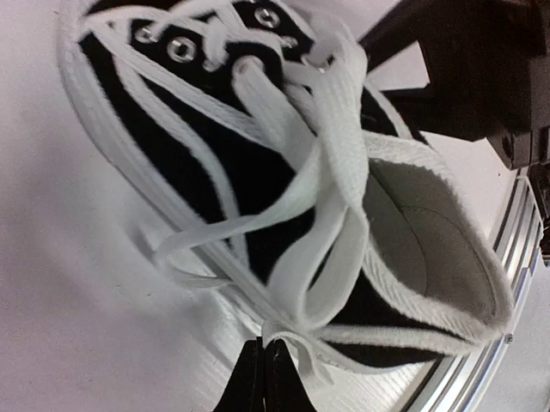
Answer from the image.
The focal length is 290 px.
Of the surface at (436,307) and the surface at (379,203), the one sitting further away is the surface at (379,203).
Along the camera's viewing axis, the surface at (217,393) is 5 in out.
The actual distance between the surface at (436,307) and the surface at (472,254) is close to 1 in.
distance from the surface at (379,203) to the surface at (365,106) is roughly 2 in
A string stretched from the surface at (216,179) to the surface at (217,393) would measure 4 in.
